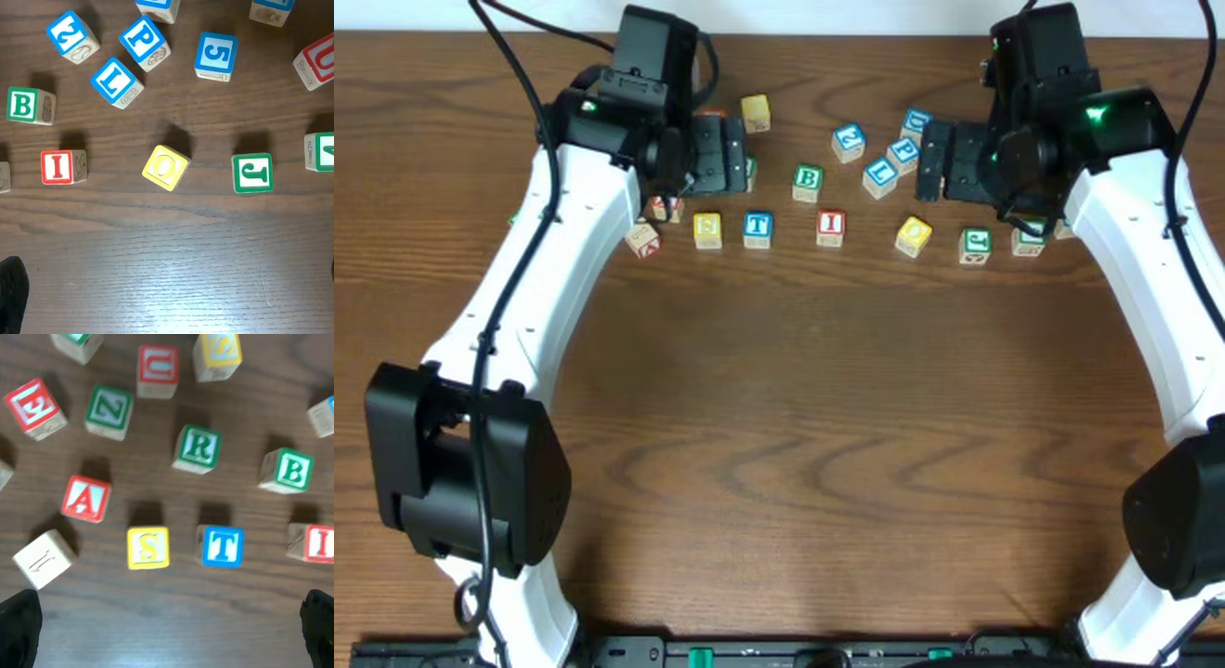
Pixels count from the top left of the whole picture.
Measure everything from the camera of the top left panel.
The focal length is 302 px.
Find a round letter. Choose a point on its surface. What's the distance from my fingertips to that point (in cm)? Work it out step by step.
Where the fingertips would meet: at (169, 276), depth ≈ 9.5 cm
Round letter: at (166, 167), depth ≈ 24.9 cm
Forward = object depth − fingertip depth = 24.9 − 9.5 = 15.4 cm
Right of the fingertips ≈ -0.3 cm
Down from the fingertips ≈ -3.3 cm
Distance = √(forward² + right² + down²) = √(15.4² + (-0.3)² + (-3.3)²) = 15.8 cm
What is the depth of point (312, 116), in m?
0.26
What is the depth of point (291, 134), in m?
0.26
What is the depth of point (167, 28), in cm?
27.4
